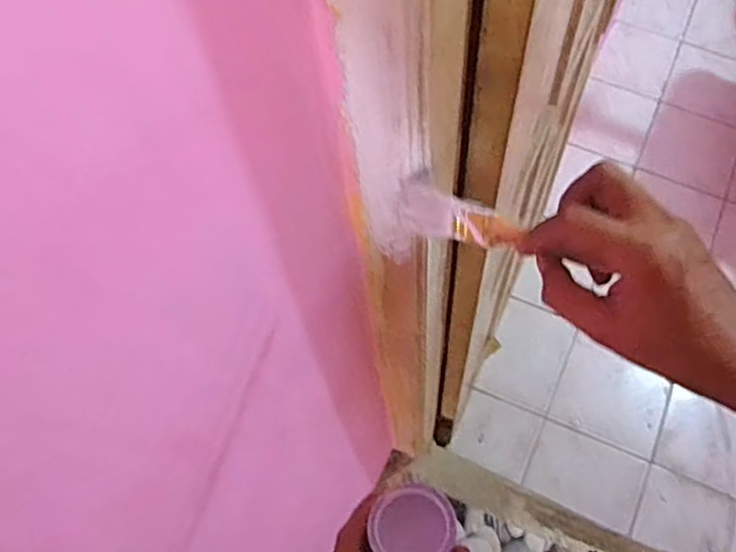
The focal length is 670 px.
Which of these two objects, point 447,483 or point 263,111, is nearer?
point 263,111

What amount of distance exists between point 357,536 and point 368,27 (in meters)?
0.31

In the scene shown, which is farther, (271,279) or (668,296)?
(271,279)

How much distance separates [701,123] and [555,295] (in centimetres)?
215.6

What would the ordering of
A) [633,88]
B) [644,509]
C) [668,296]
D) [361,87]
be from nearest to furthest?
[668,296], [361,87], [644,509], [633,88]

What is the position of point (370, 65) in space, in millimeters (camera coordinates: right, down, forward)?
(2, -117, 374)

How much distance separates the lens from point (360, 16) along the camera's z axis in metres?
0.34

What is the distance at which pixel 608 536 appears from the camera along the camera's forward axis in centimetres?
138.4

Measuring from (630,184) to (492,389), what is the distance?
1536 mm

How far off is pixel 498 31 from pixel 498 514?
1.19 m

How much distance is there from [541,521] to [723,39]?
1.98 metres

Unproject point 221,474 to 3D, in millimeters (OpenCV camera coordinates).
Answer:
(-111, 153, 532)

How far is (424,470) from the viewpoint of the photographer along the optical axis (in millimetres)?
1427

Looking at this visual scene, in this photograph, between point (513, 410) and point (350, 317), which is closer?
point (350, 317)

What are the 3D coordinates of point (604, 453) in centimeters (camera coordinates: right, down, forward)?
(64.9, 48.8, 177.0)

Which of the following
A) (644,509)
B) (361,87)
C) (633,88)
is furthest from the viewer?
(633,88)

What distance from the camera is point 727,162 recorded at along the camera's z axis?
7.023 feet

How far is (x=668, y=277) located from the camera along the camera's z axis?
1.054 ft

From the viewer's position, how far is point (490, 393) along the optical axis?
1.83 metres

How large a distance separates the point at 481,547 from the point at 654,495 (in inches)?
24.58

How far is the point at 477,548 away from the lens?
1383 mm

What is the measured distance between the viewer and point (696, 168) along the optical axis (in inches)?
85.25

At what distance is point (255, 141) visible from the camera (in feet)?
1.16
